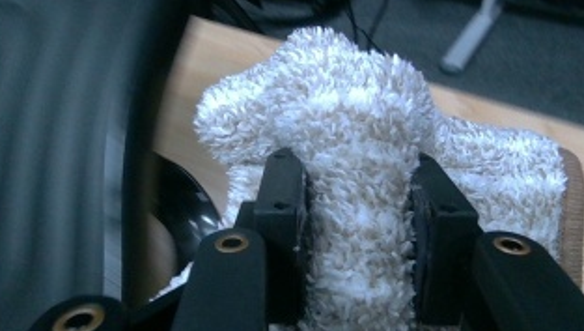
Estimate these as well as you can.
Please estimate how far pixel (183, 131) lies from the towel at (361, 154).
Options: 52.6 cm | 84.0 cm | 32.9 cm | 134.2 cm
32.9 cm
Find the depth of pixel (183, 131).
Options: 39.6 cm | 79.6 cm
39.6 cm
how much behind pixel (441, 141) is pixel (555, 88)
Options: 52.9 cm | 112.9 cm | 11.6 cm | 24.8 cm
112.9 cm
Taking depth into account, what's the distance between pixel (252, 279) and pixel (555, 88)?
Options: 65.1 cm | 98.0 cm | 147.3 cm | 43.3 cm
147.3 cm
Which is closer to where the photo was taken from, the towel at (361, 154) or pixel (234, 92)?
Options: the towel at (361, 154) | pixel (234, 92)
the towel at (361, 154)
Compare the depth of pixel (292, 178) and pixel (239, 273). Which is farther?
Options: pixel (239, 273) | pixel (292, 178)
pixel (292, 178)
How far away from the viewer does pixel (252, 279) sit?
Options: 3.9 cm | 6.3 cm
6.3 cm
